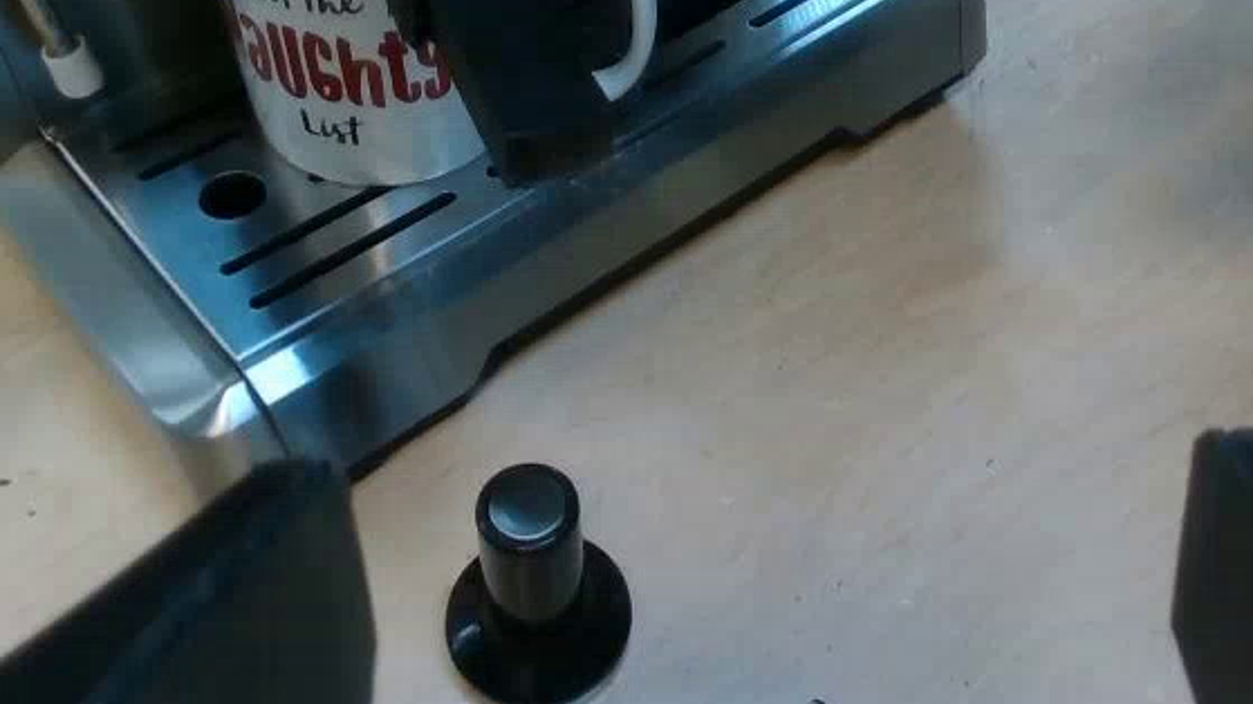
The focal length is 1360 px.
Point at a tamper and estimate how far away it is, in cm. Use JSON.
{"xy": [534, 579], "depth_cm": 32.8}
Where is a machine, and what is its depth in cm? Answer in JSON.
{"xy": [738, 119], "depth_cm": 43.8}
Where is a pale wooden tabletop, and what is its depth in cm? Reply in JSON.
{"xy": [1077, 256], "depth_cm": 47.3}
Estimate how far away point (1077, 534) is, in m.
0.401
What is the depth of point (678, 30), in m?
0.461
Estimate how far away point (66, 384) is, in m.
0.417
